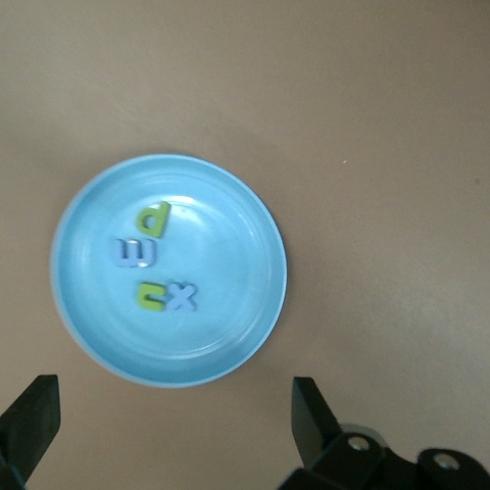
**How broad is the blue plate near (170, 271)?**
Around 0.200 metres, I'd say.

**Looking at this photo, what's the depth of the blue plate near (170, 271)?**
The camera is 0.354 metres from the blue plate near (170, 271).

